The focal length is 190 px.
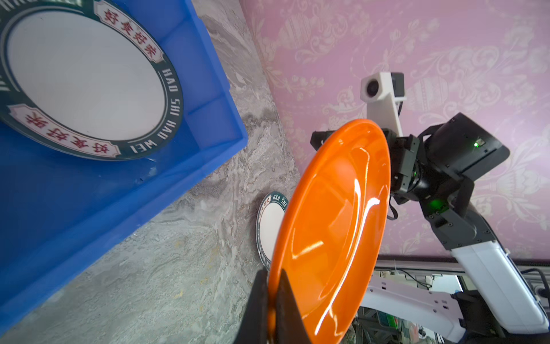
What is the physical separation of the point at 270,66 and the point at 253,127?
264 millimetres

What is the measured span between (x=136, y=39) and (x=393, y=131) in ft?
1.11

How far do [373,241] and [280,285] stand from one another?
132 mm

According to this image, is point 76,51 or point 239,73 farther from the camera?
point 239,73

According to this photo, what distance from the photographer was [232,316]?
0.34 m

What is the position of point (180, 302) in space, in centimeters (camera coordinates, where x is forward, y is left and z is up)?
(26.5, 12.9, -17.2)

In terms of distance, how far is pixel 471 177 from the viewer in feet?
0.81

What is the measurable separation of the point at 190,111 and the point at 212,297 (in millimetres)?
279

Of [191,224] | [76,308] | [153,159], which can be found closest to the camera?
[76,308]

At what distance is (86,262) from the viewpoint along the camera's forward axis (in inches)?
4.91

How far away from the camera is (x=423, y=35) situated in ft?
1.53

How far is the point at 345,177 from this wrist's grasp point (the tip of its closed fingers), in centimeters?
8.1

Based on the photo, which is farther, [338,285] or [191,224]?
[191,224]

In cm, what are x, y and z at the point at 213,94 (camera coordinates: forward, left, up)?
(27.5, 8.6, 9.9)

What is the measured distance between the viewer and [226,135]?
0.30 m

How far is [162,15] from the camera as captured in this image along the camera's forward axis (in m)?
0.25

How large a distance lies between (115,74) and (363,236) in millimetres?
318

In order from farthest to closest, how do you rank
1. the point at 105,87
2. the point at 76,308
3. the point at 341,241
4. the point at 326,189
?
the point at 105,87
the point at 76,308
the point at 341,241
the point at 326,189

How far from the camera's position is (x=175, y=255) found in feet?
0.89

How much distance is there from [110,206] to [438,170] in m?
0.41

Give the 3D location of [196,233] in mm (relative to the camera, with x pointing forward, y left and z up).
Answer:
(304, 121, -96)

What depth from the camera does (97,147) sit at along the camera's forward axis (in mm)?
197

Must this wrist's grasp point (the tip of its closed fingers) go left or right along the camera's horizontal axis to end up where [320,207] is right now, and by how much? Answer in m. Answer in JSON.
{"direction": "right", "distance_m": 0.032}

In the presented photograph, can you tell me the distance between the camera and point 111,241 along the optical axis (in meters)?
0.14

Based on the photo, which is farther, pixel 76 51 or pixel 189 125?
pixel 189 125

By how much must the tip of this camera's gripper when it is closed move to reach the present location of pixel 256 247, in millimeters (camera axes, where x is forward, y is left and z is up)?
(326, 36, -108)

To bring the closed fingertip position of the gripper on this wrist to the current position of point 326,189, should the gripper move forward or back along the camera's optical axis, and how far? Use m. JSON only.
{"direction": "forward", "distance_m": 0.031}
